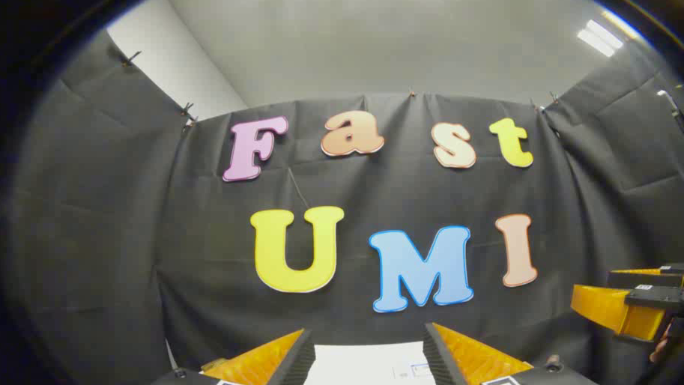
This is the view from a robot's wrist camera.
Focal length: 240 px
Query: Depth-wise, how much farther is the spot at (470,119) than the spot at (537,340)? Reply in plain English.
Result: 49.5 cm more distance.
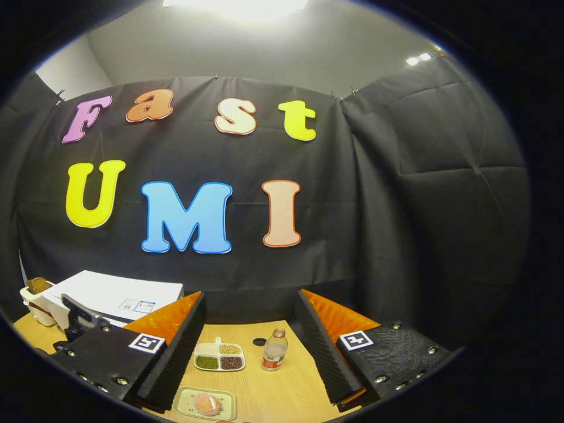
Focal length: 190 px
Query: Depth-wise, how much farther is the spot at (280,206) than the spot at (136,306)? Reply in plain English.
Result: 42.4 cm more distance.
